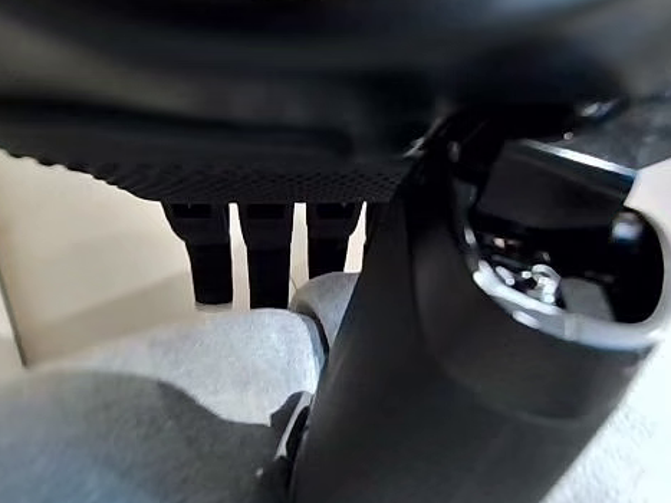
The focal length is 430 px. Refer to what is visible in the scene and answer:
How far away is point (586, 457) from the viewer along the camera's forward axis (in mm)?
121

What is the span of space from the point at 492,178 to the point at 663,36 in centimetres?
2.4

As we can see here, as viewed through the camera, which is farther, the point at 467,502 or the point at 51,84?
the point at 467,502

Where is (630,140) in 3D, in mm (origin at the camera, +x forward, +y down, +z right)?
(62, -16, 41)

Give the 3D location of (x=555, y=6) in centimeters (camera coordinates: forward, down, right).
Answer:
(4.7, -2.6, 2.3)

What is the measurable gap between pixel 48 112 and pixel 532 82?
6.0cm

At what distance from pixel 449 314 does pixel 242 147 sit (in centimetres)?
3.7

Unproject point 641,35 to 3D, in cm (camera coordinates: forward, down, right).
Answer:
(5.0, -2.4, 3.4)

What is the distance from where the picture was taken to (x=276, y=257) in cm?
14.1

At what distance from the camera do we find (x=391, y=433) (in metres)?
0.074

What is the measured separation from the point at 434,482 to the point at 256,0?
0.243 feet

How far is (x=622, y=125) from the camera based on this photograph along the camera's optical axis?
0.062 m

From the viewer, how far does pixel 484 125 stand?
63 mm

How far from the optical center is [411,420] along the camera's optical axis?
0.070m

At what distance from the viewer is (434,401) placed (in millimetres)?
67

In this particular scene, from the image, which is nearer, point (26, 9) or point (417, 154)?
point (26, 9)

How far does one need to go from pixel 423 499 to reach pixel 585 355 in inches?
1.50

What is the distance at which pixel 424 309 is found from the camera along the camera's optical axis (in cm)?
6.4

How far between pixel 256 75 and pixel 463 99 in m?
0.026

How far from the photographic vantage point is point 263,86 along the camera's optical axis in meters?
0.052
